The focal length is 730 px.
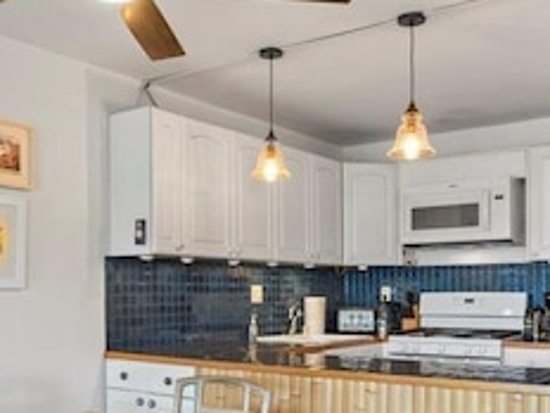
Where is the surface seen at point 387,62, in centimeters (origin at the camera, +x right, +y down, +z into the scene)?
(54, -68, 381)

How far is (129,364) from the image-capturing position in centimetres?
353

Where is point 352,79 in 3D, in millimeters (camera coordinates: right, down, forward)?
(391, -649, 4084)

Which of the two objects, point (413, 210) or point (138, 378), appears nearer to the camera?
point (138, 378)

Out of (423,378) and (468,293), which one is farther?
(468,293)

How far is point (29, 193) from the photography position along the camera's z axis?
337 centimetres

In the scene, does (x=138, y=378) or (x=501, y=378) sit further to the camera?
(x=138, y=378)

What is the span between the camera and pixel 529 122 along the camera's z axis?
511 centimetres

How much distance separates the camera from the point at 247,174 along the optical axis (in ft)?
14.3

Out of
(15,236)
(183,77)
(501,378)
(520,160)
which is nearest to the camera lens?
(501,378)

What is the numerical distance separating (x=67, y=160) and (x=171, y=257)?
81 cm

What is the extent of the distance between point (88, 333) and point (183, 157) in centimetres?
105

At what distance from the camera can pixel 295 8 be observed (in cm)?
308

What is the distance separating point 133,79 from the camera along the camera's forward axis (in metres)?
4.01

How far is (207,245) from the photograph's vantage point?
13.2ft

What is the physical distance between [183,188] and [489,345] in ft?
6.91

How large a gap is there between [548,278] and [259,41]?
9.01 ft

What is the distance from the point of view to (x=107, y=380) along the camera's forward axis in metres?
3.59

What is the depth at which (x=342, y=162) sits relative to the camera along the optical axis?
5.48 metres

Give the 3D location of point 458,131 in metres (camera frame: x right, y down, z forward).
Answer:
(1.25, -0.48, 5.36)

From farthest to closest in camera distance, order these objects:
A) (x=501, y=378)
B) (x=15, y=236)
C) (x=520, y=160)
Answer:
(x=520, y=160), (x=15, y=236), (x=501, y=378)

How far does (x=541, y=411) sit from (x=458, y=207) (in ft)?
8.40

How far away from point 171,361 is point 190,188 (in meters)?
1.00
